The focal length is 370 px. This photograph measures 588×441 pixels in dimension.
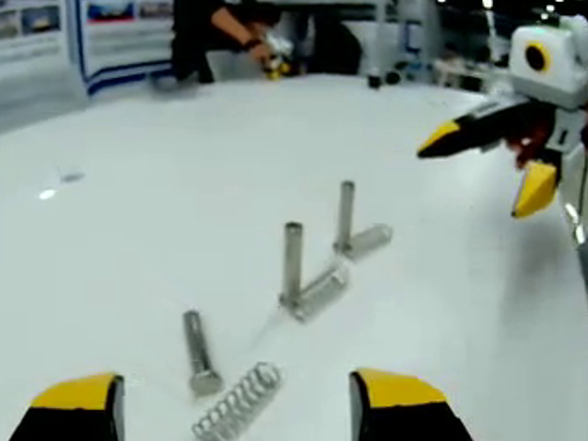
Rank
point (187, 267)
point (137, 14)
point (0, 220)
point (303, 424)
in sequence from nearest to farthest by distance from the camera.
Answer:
point (303, 424), point (187, 267), point (0, 220), point (137, 14)

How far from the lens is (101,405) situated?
0.075 m

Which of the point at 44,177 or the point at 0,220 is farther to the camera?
the point at 44,177

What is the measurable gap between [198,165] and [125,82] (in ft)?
6.939

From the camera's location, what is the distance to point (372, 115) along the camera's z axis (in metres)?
0.834

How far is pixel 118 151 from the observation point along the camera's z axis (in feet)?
1.769

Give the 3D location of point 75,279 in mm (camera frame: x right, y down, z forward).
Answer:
(-165, 48, 244)

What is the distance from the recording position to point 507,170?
51.5 cm

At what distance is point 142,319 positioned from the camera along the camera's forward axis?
0.217 metres

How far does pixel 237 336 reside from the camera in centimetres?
21.2

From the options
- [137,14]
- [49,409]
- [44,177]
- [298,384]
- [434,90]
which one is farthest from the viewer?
[137,14]

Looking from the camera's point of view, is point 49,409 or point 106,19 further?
point 106,19

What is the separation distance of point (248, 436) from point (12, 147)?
2.516 ft

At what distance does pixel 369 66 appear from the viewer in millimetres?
2310

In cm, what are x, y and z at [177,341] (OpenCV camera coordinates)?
(-6.7, 7.3, 20.3)

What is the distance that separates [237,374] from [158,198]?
253 millimetres

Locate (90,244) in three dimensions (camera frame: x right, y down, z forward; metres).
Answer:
(-0.178, 0.023, 0.290)

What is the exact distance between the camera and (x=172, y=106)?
3.038 ft

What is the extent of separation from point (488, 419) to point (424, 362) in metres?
0.055

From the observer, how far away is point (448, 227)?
0.343 metres

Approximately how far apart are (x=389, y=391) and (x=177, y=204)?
32.0 centimetres

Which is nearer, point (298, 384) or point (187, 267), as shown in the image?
point (298, 384)

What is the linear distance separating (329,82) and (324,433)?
144.2 centimetres
